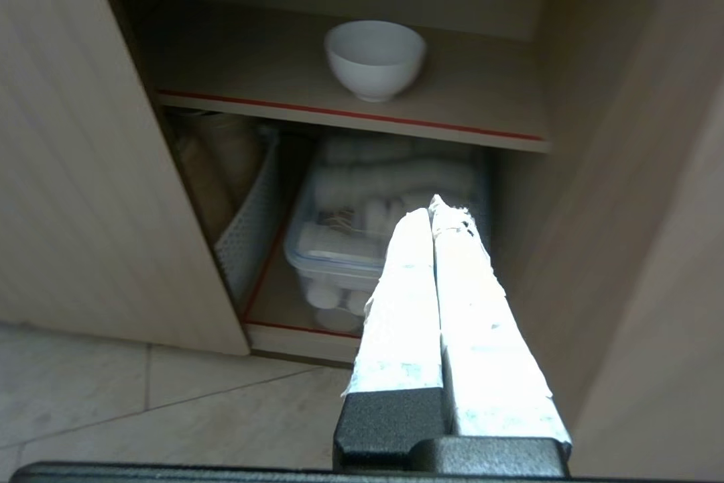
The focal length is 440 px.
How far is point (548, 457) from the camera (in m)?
0.061
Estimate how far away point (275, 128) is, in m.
0.838
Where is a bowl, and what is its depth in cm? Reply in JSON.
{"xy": [375, 49], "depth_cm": 55.5}
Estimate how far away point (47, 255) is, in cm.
59.1
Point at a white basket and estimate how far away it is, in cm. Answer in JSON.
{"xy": [243, 245], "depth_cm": 75.2}
